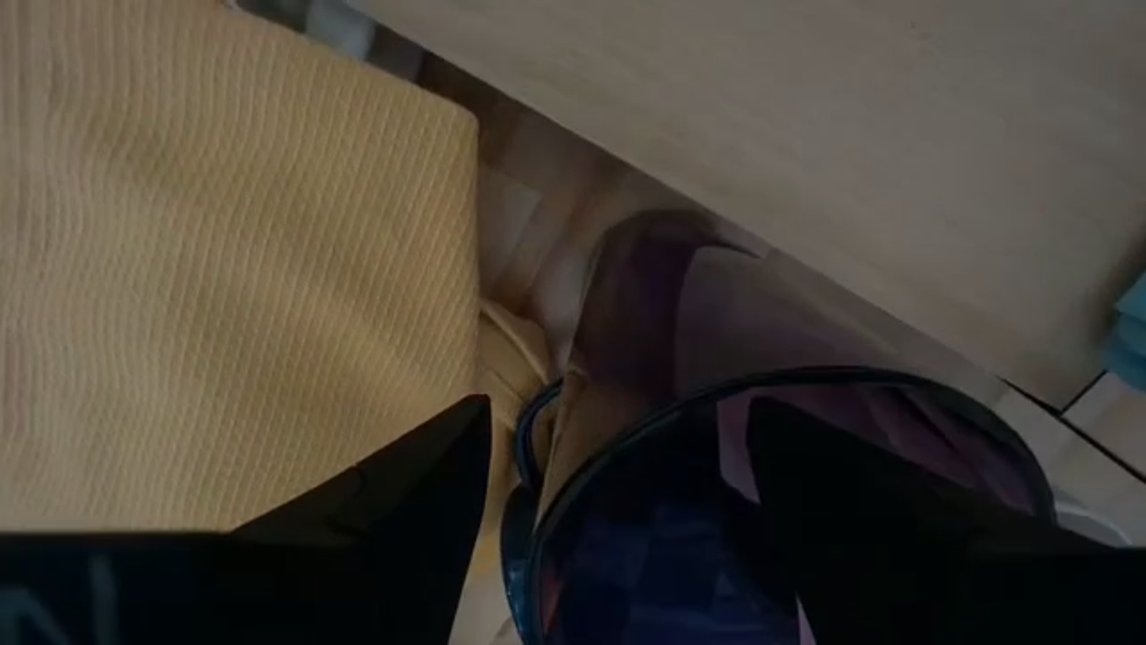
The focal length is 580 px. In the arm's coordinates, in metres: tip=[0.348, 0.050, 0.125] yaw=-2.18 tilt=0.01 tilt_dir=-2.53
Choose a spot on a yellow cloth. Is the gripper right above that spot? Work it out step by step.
Yellow cloth: pixel (240, 235)
Spot straight below the gripper: (630, 429)
Gap right in the image ≈ -0.106 m
Gap up in the image ≈ 0.025 m
Image right, in the arm's axes = (cos(yaw), sin(yaw)) = (cos(-2.18), sin(-2.18)) = (-0.572, -0.820)
Image up, in the arm's axes = (-sin(yaw), cos(yaw)) = (0.820, -0.572)
Move = gap right · image right + gap up · image up = -0.106 · (-0.572, -0.820) + 0.025 · (0.820, -0.572) = (0.081, 0.073) m
Goal = tip + move = (0.348, 0.050) + (0.081, 0.073) = (0.429, 0.123) m
Length of the move = √(0.081² + 0.073²) = 0.109 m
Lined up (within 0.02 m)? 0.109 ≥ 0.02, so no
